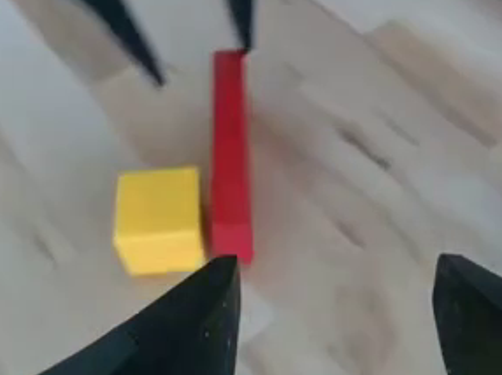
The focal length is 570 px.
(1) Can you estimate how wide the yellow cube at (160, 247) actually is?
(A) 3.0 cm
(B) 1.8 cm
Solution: (A) 3.0 cm
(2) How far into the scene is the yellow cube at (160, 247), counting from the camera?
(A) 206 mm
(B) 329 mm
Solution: (A) 206 mm
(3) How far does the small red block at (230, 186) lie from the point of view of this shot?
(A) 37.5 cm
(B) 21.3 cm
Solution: (B) 21.3 cm
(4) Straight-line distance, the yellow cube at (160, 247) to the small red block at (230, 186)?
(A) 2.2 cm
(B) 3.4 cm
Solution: (B) 3.4 cm
